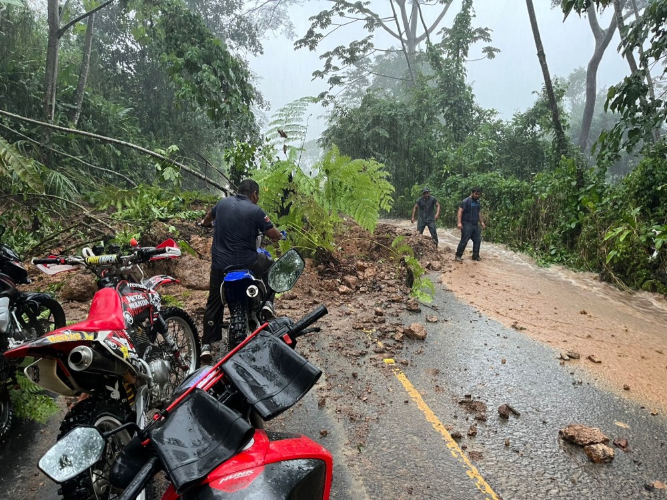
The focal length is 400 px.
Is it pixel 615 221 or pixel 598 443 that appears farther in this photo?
pixel 615 221

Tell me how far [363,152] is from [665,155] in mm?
13821

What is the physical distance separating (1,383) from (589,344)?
229 inches

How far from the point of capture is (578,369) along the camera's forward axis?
13.6 ft

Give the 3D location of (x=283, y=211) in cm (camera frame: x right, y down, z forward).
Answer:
(-81, -62, 649)

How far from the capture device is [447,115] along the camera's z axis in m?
19.8

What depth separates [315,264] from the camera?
6750 mm

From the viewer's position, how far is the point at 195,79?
9.69 m

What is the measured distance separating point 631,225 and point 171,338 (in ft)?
27.7

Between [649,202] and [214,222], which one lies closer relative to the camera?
[214,222]

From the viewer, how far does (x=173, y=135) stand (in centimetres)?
1875

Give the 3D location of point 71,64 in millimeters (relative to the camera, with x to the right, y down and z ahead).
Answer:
(-9170, -6506, 14023)

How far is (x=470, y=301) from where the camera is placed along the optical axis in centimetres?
639

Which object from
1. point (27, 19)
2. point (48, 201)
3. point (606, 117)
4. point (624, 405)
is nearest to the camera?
point (624, 405)

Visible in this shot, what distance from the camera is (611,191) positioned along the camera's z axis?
30.3 ft

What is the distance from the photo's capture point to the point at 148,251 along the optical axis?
3021 mm

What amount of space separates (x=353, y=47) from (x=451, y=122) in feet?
32.1

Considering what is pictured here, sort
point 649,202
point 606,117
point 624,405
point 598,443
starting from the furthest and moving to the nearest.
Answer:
point 606,117 > point 649,202 > point 624,405 > point 598,443

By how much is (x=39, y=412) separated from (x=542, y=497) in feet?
11.7

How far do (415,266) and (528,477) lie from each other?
12.0 ft

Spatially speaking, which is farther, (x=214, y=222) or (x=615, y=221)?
(x=615, y=221)

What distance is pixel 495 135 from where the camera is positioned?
58.5 ft

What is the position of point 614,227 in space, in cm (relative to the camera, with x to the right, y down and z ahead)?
(580, -48, 827)
